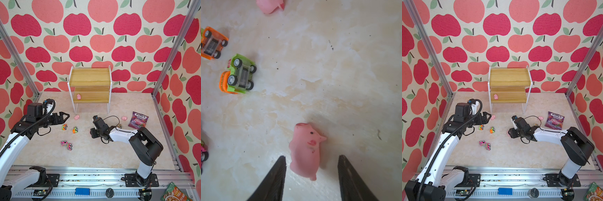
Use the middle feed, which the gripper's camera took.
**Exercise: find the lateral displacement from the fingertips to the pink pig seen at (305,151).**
4 mm left

